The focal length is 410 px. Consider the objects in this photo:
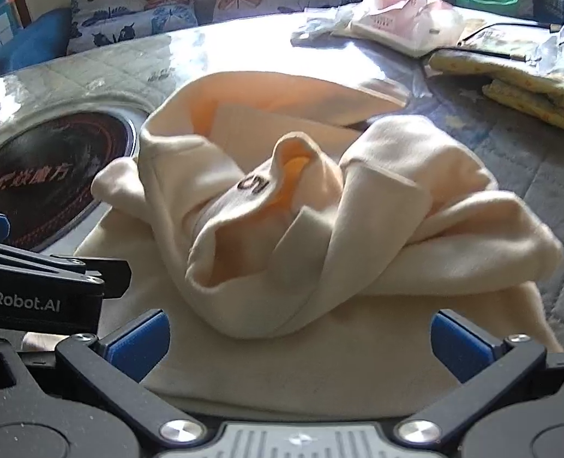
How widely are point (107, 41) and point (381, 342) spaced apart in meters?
1.72

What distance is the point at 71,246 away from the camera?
270 millimetres

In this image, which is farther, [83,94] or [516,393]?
[83,94]

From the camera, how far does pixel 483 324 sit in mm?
180

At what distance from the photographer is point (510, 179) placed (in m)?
0.26

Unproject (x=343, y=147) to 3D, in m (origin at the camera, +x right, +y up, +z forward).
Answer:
(0.045, 0.060, 0.291)

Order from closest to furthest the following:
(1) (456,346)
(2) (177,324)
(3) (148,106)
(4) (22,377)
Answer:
(4) (22,377) < (1) (456,346) < (2) (177,324) < (3) (148,106)

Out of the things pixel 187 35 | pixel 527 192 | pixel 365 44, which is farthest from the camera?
pixel 187 35

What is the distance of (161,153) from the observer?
0.675ft

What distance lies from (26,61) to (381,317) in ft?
5.54

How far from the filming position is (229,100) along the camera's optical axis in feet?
0.90

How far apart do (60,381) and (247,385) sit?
0.359 ft

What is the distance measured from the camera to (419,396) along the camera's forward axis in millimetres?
162

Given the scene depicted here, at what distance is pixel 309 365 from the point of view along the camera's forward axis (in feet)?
0.59

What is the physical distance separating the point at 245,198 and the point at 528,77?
0.912 feet

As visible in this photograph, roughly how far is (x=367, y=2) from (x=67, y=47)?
1.57 meters

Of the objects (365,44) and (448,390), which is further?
(365,44)

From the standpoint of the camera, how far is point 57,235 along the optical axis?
0.918 ft

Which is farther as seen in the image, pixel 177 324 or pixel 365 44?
pixel 365 44

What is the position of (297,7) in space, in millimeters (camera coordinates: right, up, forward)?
(59, 941, 1545)

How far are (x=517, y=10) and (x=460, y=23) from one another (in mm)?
1455

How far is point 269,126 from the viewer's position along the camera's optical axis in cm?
27.8

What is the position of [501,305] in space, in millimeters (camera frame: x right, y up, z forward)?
(111, -40, 184)
